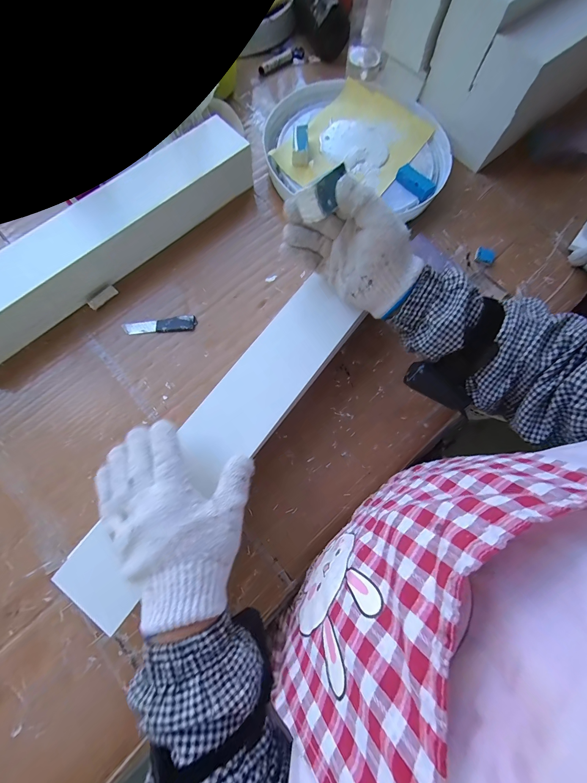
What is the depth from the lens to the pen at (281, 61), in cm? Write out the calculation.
Edge pixels: (258, 70), (304, 52)
Actual size across the line of sight ≈ 9.7 cm
Size in the image = √((304 - 258)² + (70 - 52)²) = 49 px
Focal length ≈ 300 px
Distance from the camera = focal length × actual size / size in the image = 300 × 9.7 / 49 = 59.4 cm
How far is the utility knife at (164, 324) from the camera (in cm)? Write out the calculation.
Edge pixels: (123, 328), (197, 322)
Actual size across the line of sight ≈ 10.7 cm
Size in the image = √((197 - 123)² + (328 - 322)²) = 74 px
Distance from the camera = focal length × actual size / size in the image = 300 × 10.7 / 74 = 43.4 cm
